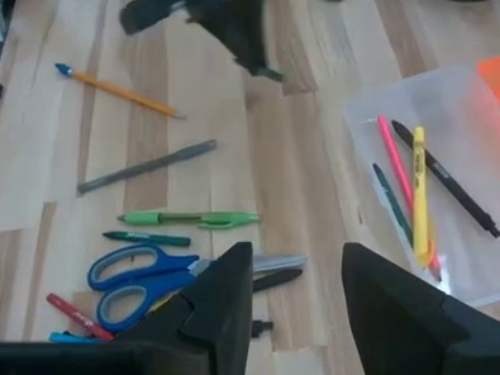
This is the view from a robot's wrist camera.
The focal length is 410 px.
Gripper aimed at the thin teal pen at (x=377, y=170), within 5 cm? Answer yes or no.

no

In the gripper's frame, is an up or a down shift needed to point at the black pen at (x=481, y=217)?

down

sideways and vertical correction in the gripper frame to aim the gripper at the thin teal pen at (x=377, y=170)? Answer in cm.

right: 10.1 cm, down: 6.5 cm

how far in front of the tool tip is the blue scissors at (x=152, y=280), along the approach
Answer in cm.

21.3 cm

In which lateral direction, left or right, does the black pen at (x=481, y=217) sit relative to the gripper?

right

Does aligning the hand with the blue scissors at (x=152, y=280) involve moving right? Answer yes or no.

no

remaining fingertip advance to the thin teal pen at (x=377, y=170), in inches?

10.8 in

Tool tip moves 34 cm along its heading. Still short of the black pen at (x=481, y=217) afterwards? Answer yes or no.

no

